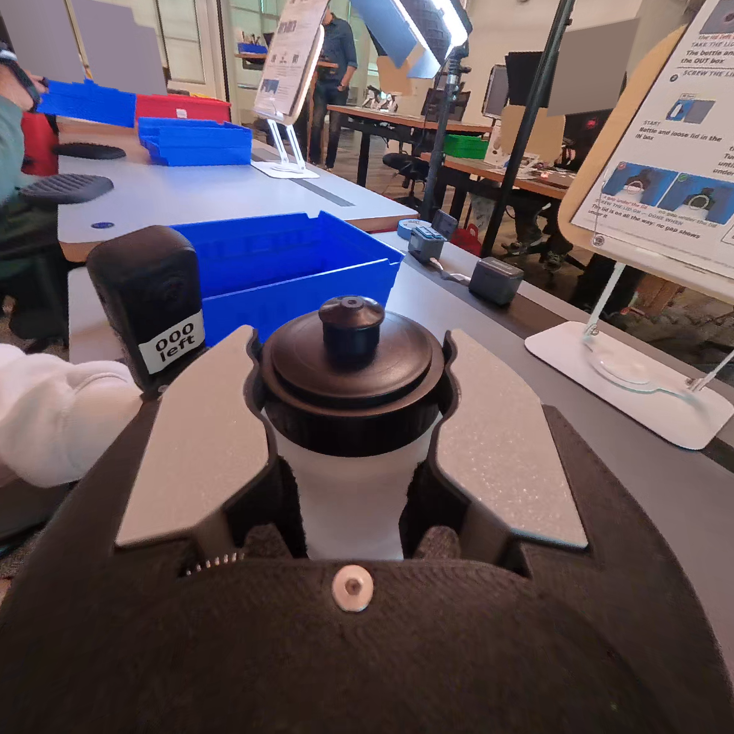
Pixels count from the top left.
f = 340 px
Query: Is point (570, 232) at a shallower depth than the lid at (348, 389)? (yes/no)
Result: No.
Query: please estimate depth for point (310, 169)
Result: It's about 117.7 centimeters away.
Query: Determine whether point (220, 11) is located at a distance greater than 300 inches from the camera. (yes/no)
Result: No.
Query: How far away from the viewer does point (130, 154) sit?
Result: Depth: 103.3 centimeters.
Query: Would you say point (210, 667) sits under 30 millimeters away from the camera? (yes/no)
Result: No.
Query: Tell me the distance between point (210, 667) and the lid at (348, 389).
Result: I'd say 6.5 centimeters.
